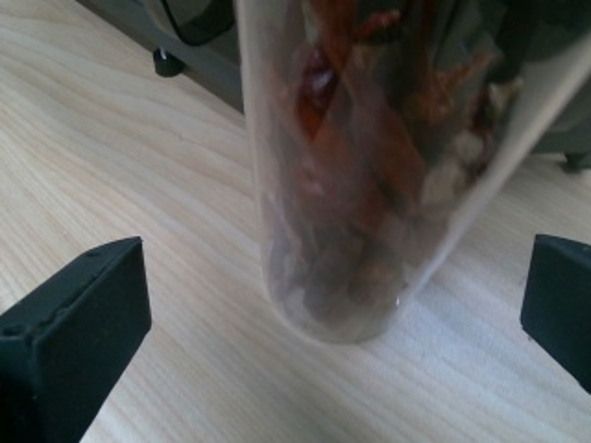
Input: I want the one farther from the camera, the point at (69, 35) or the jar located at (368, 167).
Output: the point at (69, 35)
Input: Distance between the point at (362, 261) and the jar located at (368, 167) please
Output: 1.4 inches
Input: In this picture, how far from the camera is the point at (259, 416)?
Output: 5.7 inches
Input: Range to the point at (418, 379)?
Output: 6.0 inches
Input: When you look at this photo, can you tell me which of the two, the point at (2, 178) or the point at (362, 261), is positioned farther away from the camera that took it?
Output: the point at (2, 178)
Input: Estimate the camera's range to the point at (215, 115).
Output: 8.7 inches
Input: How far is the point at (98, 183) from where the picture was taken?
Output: 7.7 inches
